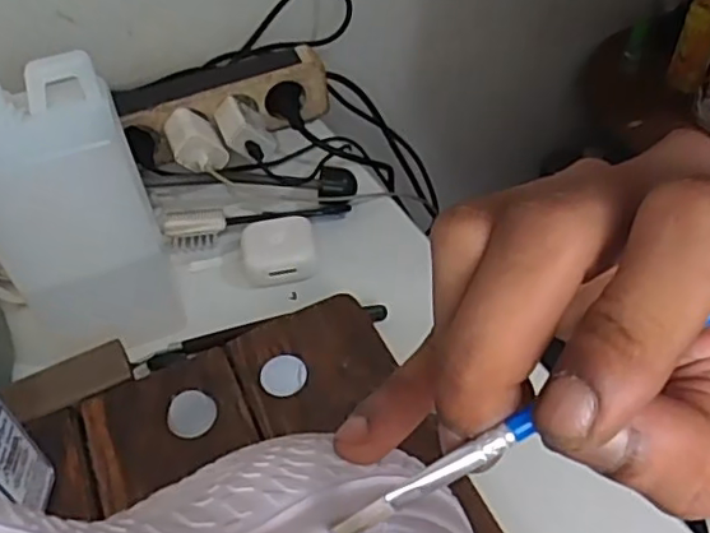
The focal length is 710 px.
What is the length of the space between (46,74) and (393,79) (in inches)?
28.81

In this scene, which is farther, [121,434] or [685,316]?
[121,434]

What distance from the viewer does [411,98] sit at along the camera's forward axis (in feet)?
3.510

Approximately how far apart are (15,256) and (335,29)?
437 mm

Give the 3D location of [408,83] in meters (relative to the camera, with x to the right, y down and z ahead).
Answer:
(0.079, -0.274, 1.050)

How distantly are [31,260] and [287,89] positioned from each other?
0.284 meters

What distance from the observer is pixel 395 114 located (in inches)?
42.52

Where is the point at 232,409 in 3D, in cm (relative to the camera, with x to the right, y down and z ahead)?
(-7.1, 8.2, 41.9)

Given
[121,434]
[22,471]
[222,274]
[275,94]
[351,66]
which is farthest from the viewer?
[351,66]

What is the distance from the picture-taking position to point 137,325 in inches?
19.13

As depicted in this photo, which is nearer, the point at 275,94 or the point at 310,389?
the point at 310,389

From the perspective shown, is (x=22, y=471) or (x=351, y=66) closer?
(x=22, y=471)

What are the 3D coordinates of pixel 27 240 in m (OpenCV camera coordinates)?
(-0.185, -0.015, 0.399)

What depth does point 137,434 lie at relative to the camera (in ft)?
1.323

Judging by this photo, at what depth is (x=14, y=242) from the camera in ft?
1.301

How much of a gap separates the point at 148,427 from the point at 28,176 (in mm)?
153

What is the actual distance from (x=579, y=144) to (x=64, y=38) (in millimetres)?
837

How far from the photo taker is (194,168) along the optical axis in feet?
1.890

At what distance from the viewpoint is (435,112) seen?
3.584ft

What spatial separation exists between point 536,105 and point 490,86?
0.088m

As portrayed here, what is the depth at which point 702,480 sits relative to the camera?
0.142 metres

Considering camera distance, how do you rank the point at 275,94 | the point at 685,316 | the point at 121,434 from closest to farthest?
the point at 685,316 < the point at 121,434 < the point at 275,94

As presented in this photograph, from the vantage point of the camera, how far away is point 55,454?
1.313ft
